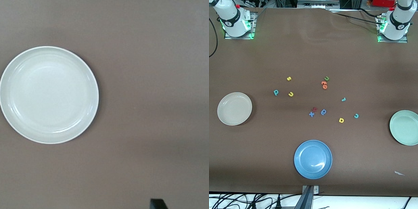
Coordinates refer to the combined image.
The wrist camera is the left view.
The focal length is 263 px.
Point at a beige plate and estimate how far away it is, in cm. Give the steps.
Position in the image: (48, 94)
Edge pixels: (48, 46), (48, 143)
Size in pixels = 143 - 46 = 97 px
Actual size ≈ 20.2 cm
Distance = focal length × actual size / size in pixels = 263 × 20.2 / 97 = 54.8 cm
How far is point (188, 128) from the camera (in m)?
0.560
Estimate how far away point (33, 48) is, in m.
0.499
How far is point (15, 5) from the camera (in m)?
0.506
